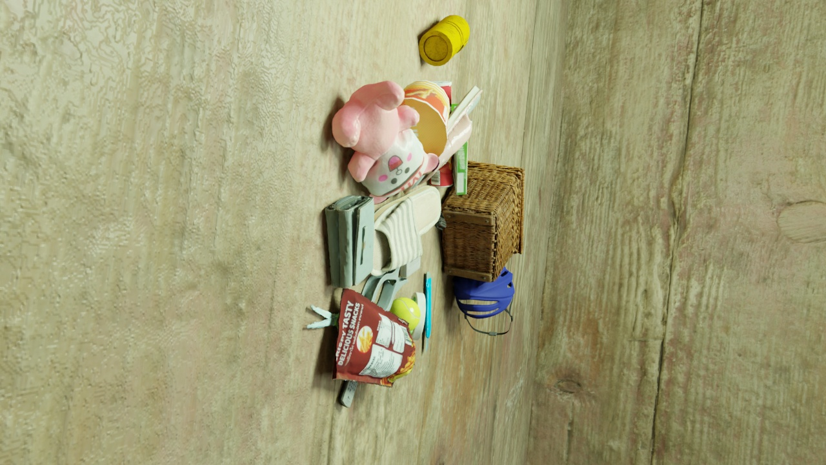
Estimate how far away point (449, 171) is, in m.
1.210
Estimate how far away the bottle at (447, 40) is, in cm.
120.5
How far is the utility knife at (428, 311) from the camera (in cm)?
130.9
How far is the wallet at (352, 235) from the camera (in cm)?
90.6
